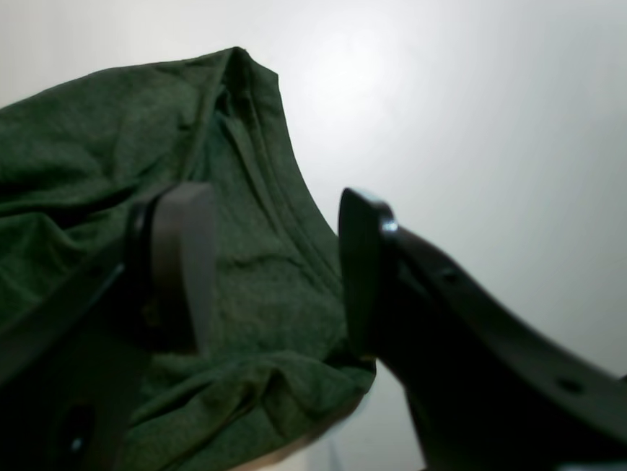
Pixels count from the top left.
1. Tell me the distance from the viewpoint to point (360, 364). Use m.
It's about 0.227 m away.
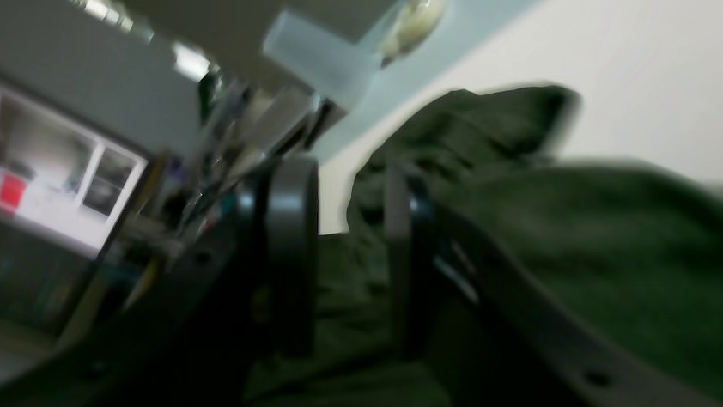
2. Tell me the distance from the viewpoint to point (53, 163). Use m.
It's about 0.808 m away.
